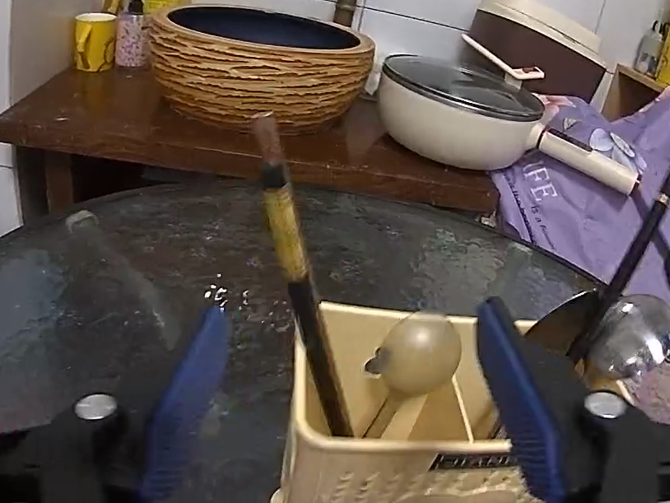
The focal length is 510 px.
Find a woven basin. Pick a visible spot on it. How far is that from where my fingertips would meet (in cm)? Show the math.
Where the fingertips would meet: pixel (352, 308), depth ≈ 13.1 cm
Woven basin: pixel (223, 62), depth ≈ 67.3 cm
Forward = object depth − fingertip depth = 67.3 − 13.1 = 54.2 cm
Right of the fingertips ≈ -18.0 cm
Down from the fingertips ≈ -19.3 cm
Distance = √(forward² + right² + down²) = √(54.2² + (-18.0)² + (-19.3)²) = 60.3 cm
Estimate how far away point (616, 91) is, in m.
1.217
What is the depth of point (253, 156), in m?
0.698
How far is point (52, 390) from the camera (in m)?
0.286
